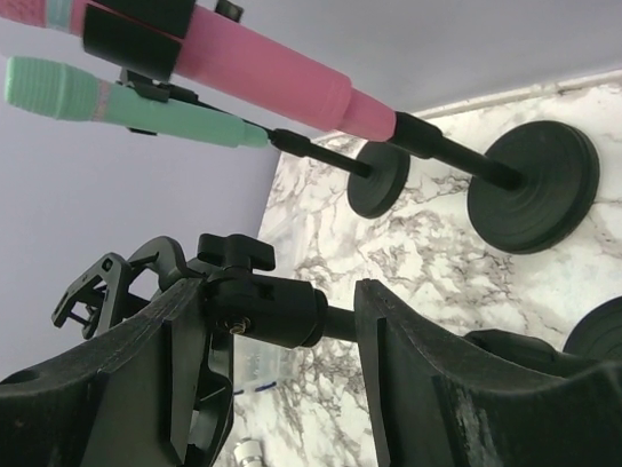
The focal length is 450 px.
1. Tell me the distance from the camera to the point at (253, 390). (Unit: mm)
Approximately 737 millimetres.
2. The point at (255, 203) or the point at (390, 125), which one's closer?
The point at (390, 125).
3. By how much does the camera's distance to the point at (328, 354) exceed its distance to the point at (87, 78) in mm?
Approximately 218 millimetres.
